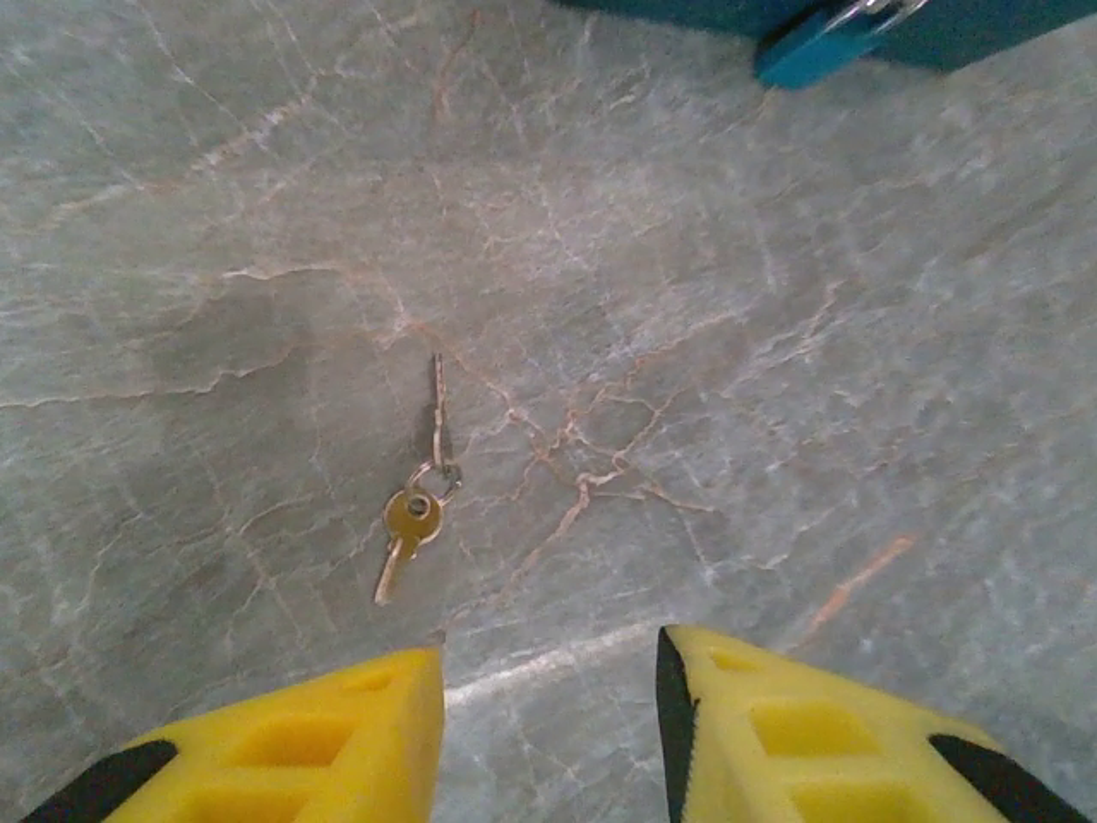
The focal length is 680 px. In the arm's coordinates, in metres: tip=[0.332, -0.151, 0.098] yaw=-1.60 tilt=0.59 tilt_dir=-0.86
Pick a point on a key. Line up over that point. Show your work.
Key: at (410, 516)
Going straight down, the gripper lands at: (403, 534)
Error right in the image ~ 0.002 m
Error up in the image ~ 0.005 m
Image right, in the arm's axes = (cos(yaw), sin(yaw)) = (cos(-1.60), sin(-1.60)) = (-0.029, -1.000)
Image up, in the arm's axes = (-sin(yaw), cos(yaw)) = (1.000, -0.029)
Move = error right * image right + error up * image up = 0.002 * (-0.029, -1.000) + 0.005 * (1.000, -0.029) = (0.005, -0.002) m
New position = tip + move = (0.332, -0.151) + (0.005, -0.002) = (0.337, -0.153) m
Length of the move = sqrt(0.005**2 + (-0.002)**2) = 0.005 m
Lined up already (within 0.02 m)? 0.005 < 0.02, so yes
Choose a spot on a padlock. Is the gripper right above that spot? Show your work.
Padlock: at (820, 38)
Going straight down, the gripper lands at: (403, 534)
Error right in the image ~ 0.108 m
Error up in the image ~ 0.128 m
Image right, in the arm's axes = (cos(yaw), sin(yaw)) = (cos(-1.60), sin(-1.60)) = (-0.029, -1.000)
Image up, in the arm's axes = (-sin(yaw), cos(yaw)) = (1.000, -0.029)
Move = error right * image right + error up * image up = 0.108 * (-0.029, -1.000) + 0.128 * (1.000, -0.029) = (0.125, -0.112) m
New position = tip + move = (0.332, -0.151) + (0.125, -0.112) = (0.457, -0.263) m
Length of the move = sqrt(0.125**2 + (-0.112)**2) = 0.168 m
Lined up (within 0.02 m)? 0.168 >= 0.02, so no
